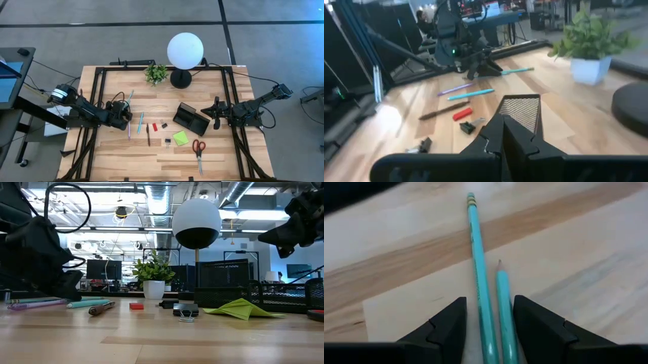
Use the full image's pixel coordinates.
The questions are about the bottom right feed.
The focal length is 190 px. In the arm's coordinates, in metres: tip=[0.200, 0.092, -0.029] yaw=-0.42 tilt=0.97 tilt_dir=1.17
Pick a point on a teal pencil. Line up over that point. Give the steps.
Teal pencil: pixel (480, 276)
Going straight down, the gripper lands at: (492, 305)
Offset right in the picture ≈ -0.007 m
Offset up in the picture ≈ 0.015 m
Picture right, in the arm's axes = (cos(yaw), sin(yaw)) = (cos(-0.42), sin(-0.42)) = (0.913, -0.408)
Picture up, in the arm's axes = (-sin(yaw), cos(yaw)) = (0.408, 0.913)
Move = offset right × picture right + offset up × picture up = -0.007 × (0.913, -0.408) + 0.015 × (0.408, 0.913) = (0.000, 0.017) m
Target = tip + move = (0.200, 0.092) + (0.000, 0.017) = (0.200, 0.109) m
Distance to move = √(0.000² + 0.017²) = 0.017 m
Lined up already (within 0.02 m)? 0.017 < 0.02, so yes
